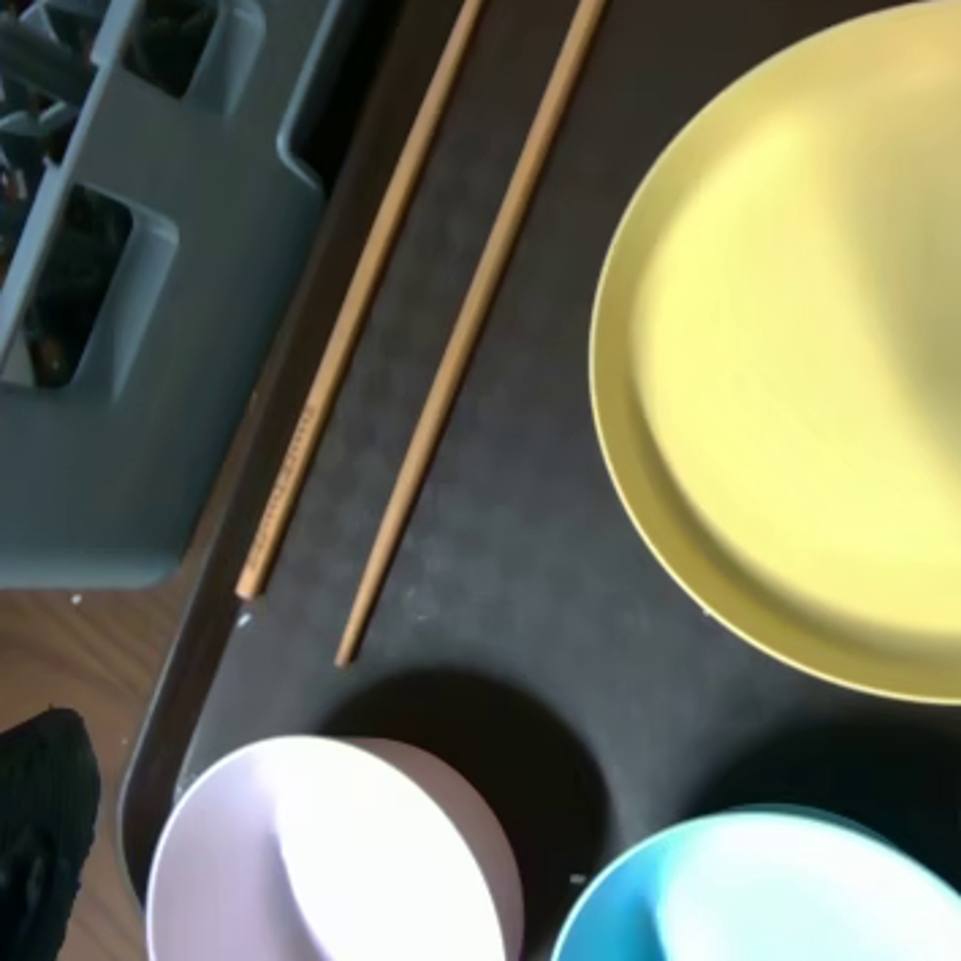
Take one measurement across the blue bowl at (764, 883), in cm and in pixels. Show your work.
Actual size: about 9.0 cm
Edge pixels: (590, 883), (946, 883)
Size in the image = 946 - 590 = 356 px
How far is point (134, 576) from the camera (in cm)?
32.5
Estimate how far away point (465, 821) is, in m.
0.248
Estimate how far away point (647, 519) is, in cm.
25.8
